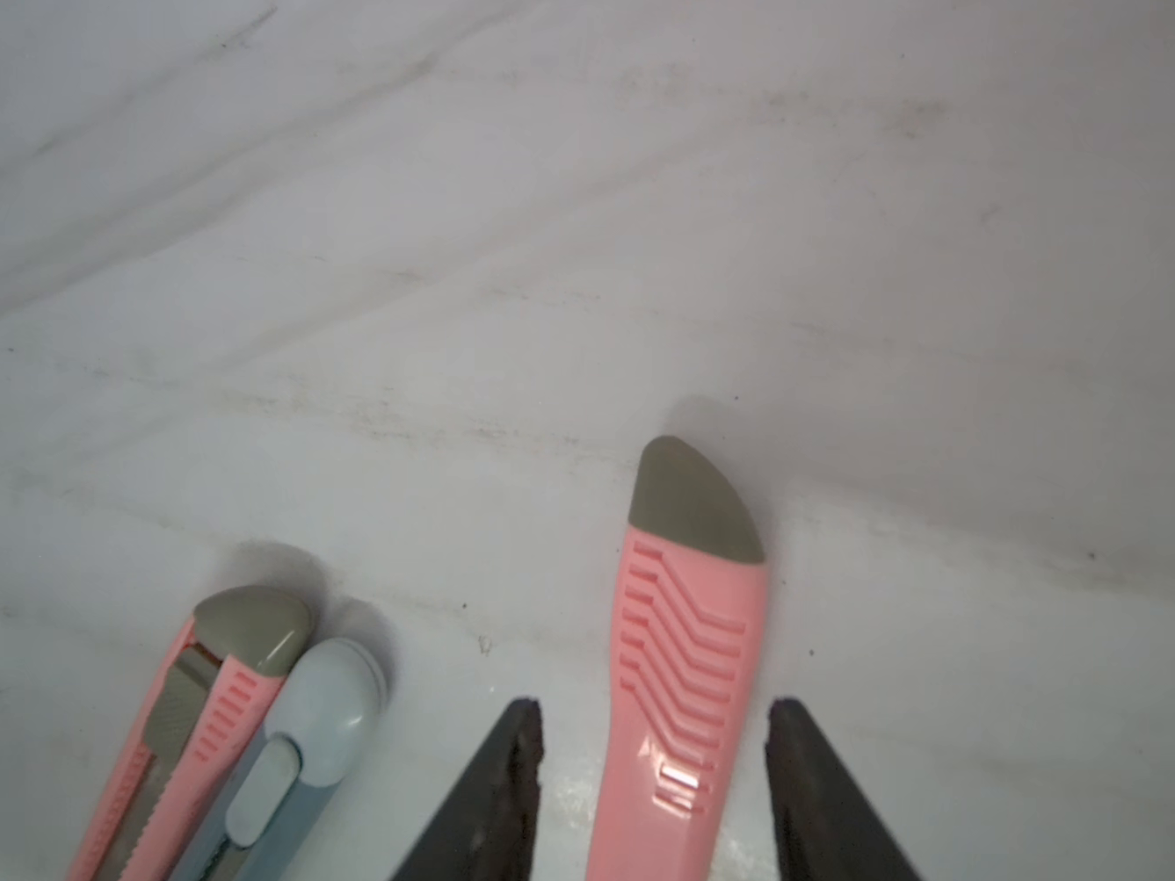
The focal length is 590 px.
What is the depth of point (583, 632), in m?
0.155
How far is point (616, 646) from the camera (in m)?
0.140
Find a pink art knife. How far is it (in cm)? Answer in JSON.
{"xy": [680, 675], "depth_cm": 13.4}
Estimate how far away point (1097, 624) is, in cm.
12.6
